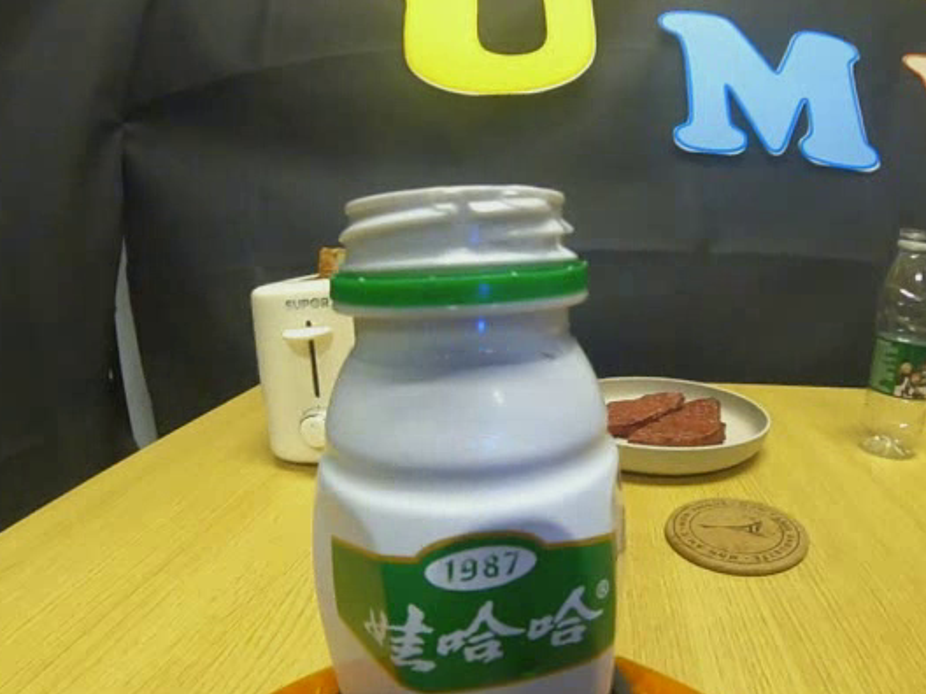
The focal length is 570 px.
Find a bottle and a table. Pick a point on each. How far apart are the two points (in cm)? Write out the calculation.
Bottle: pixel (469, 528), depth ≈ 8.0 cm
Table: pixel (92, 616), depth ≈ 23.4 cm
Gap in the image plane ≈ 24.0 cm
Depth gap = 23.4 − 8.0 = 15.4 cm
Straight-line distance = √(gap in the image plane² + depth gap²) = √(24.0² + 15.4²) = 28.5 cm
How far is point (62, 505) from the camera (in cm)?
34.8
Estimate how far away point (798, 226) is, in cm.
66.9
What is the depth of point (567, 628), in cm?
9.0
